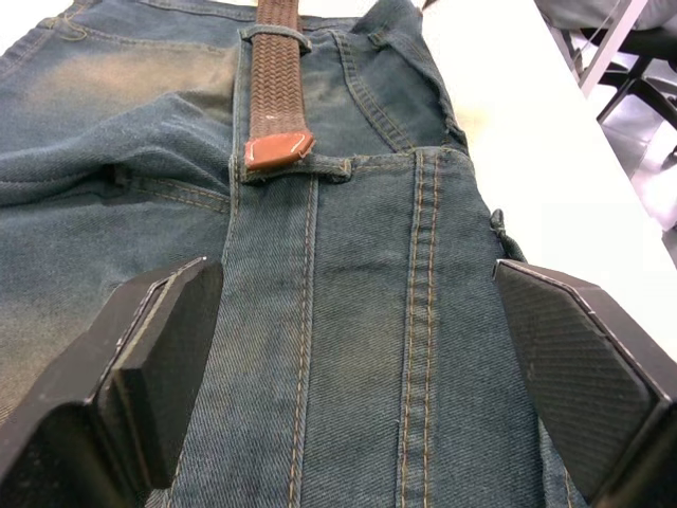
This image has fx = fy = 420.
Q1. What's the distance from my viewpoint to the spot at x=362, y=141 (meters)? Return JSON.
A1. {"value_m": 0.225}

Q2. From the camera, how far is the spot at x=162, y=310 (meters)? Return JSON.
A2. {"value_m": 0.068}

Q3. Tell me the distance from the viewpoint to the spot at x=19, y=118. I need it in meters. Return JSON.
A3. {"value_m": 0.222}

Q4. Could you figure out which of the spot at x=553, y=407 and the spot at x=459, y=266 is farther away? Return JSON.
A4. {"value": "spot at x=459, y=266"}

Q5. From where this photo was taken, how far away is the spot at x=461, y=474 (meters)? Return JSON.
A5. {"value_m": 0.128}

